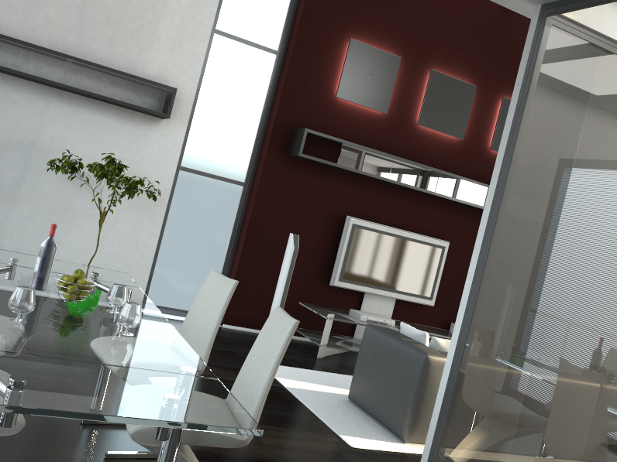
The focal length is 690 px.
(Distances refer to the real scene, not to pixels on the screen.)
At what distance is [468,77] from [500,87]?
0.50 metres

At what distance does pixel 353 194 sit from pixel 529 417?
5.17m

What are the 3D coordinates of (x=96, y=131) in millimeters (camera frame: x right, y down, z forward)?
(-2061, -974, 6701)

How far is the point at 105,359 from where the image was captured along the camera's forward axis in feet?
8.08

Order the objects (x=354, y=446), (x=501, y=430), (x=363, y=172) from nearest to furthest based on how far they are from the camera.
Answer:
(x=501, y=430) < (x=354, y=446) < (x=363, y=172)

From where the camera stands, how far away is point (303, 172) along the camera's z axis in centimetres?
761

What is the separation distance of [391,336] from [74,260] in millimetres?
3315

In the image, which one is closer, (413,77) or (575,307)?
(575,307)

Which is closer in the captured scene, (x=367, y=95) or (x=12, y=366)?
(x=12, y=366)

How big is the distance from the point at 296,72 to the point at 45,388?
5869mm

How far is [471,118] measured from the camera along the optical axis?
8.40m

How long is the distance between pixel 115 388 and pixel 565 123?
2.18 m

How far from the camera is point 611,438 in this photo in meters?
2.50

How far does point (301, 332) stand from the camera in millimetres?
7521

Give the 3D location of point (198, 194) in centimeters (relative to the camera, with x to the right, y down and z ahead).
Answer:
(-118, -39, 740)

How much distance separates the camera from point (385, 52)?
306 inches

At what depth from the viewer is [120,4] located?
664cm

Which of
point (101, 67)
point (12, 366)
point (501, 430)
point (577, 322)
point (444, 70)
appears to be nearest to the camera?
point (12, 366)

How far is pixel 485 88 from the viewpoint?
8.43 meters

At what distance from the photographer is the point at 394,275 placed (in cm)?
801

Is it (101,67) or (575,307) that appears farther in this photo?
(101,67)

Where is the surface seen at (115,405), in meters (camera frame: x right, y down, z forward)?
(-0.56, 0.51, 2.02)

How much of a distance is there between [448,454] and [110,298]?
176cm
